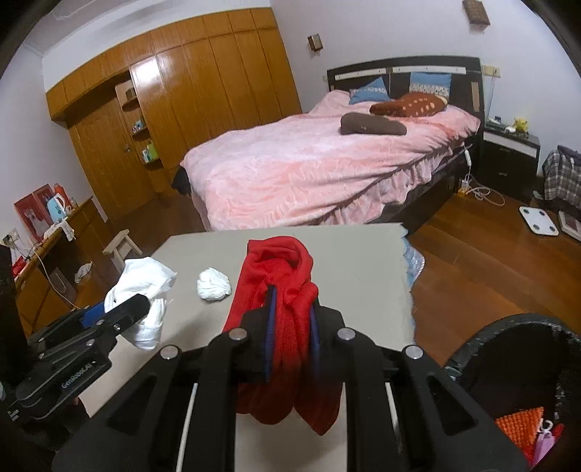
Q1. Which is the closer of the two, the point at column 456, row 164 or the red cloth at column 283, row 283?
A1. The red cloth at column 283, row 283 is closest.

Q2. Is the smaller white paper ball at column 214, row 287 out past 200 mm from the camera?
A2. yes

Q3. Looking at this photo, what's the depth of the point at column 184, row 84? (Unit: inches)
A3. 87 in or so.

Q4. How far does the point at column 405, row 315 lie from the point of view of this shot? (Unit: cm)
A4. About 25 cm.

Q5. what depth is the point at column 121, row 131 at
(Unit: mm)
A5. Looks like 2355 mm.

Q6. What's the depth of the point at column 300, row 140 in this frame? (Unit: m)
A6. Looks like 1.01 m.

